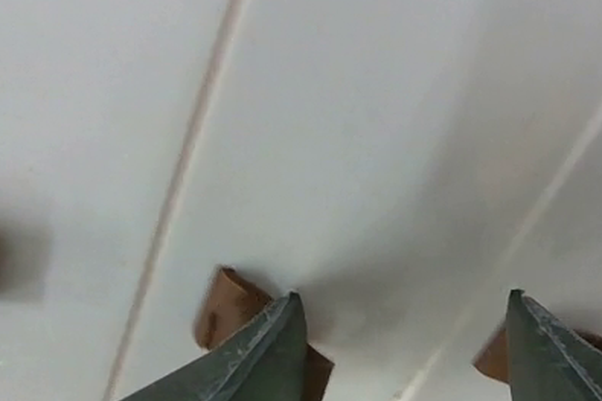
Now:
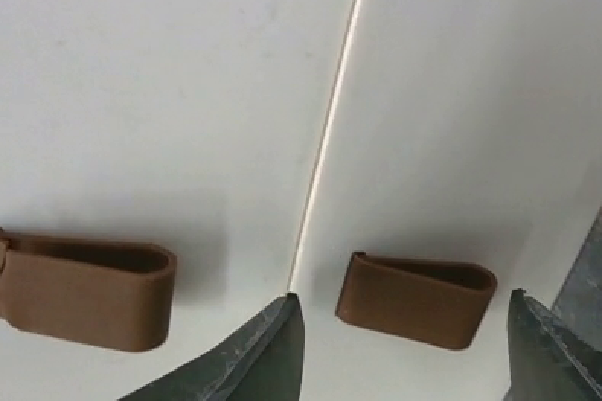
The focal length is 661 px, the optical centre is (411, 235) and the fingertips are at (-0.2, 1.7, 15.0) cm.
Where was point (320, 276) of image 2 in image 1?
[465, 332]
